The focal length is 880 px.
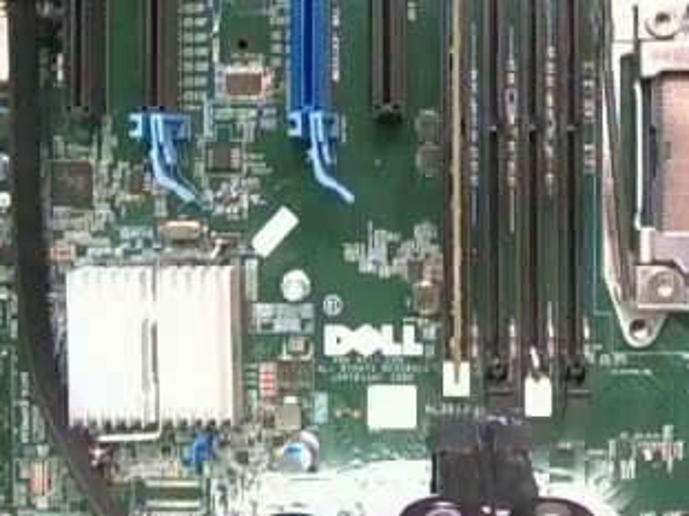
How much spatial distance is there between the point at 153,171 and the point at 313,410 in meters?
0.076

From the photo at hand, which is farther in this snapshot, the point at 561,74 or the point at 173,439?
the point at 173,439

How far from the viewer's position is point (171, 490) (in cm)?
24.9

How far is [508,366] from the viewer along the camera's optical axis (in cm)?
22.9

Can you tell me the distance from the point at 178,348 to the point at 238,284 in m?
0.022

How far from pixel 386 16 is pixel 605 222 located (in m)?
0.080

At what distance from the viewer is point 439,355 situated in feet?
0.777

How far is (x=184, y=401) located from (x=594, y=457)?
0.359 ft

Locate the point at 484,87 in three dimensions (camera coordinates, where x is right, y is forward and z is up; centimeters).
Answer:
(3.7, 22.6, 4.5)

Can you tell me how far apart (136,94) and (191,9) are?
2.7 cm

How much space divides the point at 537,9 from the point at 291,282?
3.86 inches

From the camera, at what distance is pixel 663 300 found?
0.222 meters

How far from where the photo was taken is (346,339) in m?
0.239

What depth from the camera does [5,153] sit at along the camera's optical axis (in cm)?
24.7

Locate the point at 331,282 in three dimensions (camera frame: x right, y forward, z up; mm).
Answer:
(-3, 239, -6)

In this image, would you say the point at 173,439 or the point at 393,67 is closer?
the point at 393,67

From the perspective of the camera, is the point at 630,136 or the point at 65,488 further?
the point at 65,488

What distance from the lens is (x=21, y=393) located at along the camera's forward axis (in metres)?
0.254

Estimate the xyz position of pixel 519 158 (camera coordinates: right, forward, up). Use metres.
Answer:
(0.047, 0.227, 0.026)

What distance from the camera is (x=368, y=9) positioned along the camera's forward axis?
224 mm

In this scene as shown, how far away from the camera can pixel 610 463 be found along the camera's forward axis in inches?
9.21
